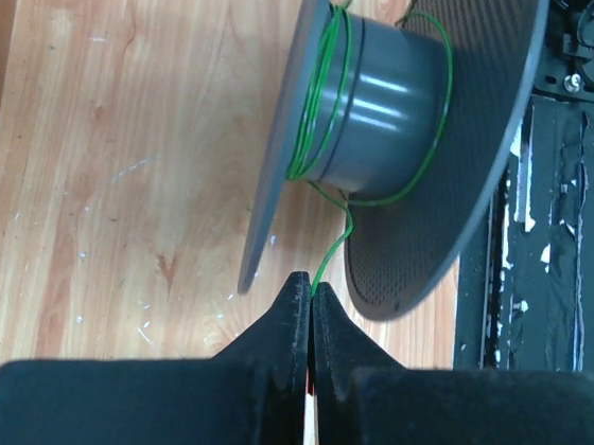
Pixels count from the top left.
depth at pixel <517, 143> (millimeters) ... 353
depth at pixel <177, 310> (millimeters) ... 295
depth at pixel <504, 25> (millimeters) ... 138
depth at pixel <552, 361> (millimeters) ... 331
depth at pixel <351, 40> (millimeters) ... 168
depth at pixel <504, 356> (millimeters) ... 327
